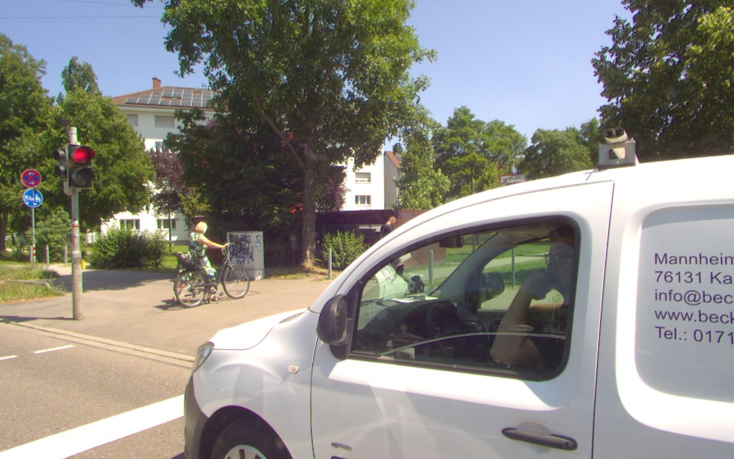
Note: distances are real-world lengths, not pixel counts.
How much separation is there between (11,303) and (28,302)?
0.31 meters

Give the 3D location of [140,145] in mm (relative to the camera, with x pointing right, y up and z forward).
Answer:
(-14587, 5163, 30923)

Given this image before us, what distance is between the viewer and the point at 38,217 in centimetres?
2875

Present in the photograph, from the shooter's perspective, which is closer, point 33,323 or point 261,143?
point 33,323

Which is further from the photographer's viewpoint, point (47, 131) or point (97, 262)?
point (47, 131)

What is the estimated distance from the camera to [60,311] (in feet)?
31.3

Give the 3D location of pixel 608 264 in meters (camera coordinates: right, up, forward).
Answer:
(0.78, -0.11, 1.57)

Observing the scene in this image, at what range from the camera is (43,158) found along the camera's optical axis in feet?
103

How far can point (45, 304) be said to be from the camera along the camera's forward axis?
33.6 ft

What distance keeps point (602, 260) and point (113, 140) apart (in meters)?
32.2

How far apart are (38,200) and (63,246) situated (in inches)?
435

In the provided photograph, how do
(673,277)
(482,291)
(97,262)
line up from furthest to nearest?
(97,262)
(482,291)
(673,277)

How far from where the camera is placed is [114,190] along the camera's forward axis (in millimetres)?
28449

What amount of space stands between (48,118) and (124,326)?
33.5m

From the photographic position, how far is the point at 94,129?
93.6ft

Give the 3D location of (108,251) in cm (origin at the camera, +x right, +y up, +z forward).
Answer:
(-1057, -85, 1955)

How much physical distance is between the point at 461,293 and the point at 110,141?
3187 cm

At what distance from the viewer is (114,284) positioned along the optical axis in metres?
13.5

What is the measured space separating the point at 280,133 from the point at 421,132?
5198 mm

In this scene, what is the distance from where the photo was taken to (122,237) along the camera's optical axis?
1953cm

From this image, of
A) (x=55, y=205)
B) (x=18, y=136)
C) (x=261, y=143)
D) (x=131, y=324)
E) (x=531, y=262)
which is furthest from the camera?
(x=18, y=136)

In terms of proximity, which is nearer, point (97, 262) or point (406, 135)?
point (406, 135)

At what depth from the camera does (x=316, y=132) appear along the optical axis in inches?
634
